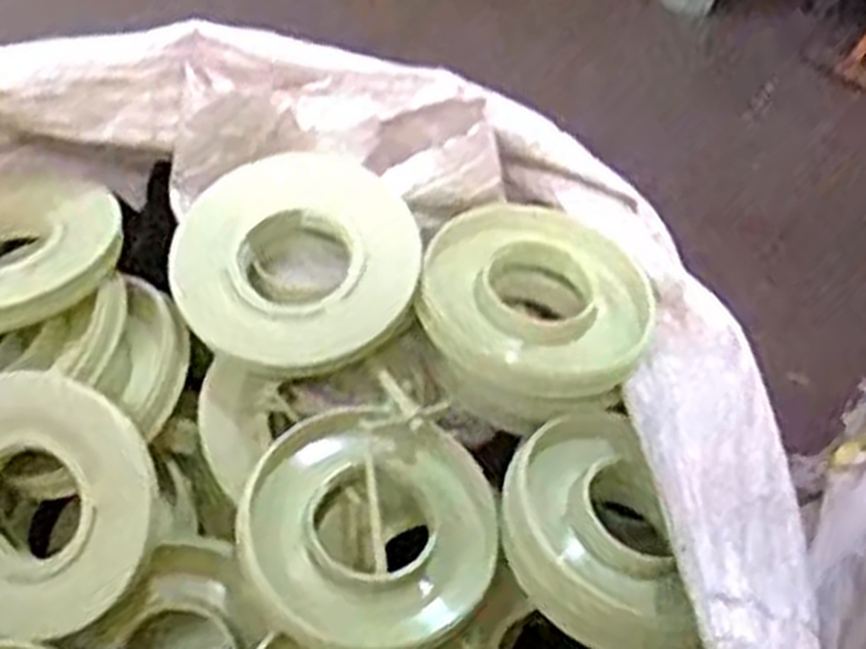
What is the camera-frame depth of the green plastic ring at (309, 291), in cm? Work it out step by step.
Edge pixels: (168, 264), (422, 264)
Actual span across the view ≈ 13.7 cm
Apparent span = 422 - 168 = 254 px
Focal length ≈ 1160 px
Depth = focal length · actual span / apparent span = 1160 · 13.7 / 254 = 62.6 cm
